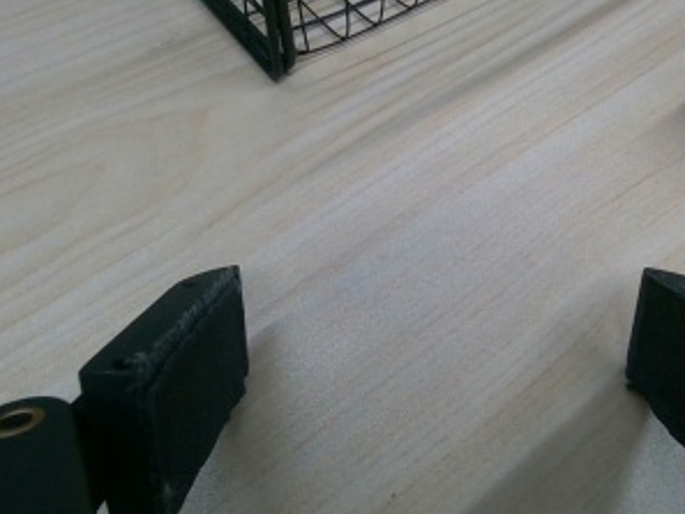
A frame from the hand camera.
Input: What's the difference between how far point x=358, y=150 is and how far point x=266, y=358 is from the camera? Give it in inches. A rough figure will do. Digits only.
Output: 1
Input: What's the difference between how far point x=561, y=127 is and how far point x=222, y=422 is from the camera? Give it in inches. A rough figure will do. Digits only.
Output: 2
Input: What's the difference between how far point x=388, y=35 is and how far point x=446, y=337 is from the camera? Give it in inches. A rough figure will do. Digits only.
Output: 2
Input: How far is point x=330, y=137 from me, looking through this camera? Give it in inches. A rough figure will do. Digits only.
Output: 5
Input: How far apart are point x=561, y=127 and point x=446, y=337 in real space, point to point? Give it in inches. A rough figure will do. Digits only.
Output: 3
